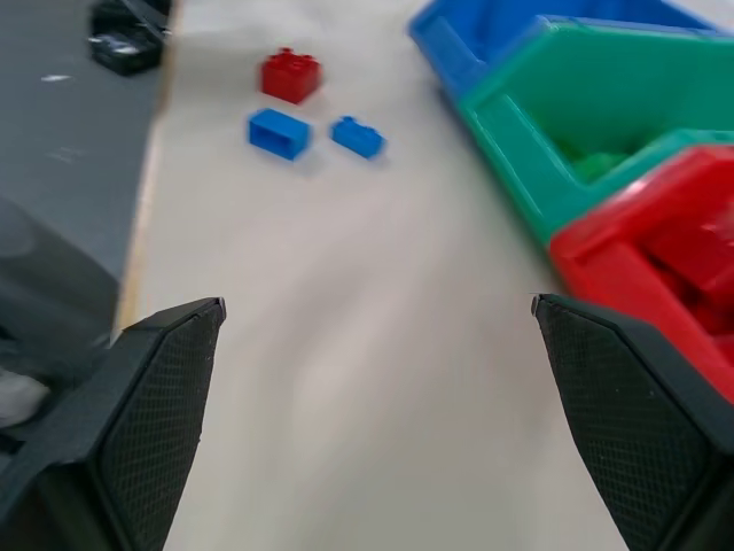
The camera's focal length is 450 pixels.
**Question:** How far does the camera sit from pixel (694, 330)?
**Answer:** 16.0 cm

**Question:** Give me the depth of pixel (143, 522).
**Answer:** 6.3 cm

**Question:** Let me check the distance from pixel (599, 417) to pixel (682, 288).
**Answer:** 14.1 cm

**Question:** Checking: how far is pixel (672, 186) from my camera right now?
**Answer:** 17.9 cm

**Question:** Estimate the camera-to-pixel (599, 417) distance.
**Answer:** 7.7 cm

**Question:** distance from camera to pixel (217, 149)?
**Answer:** 26.2 cm

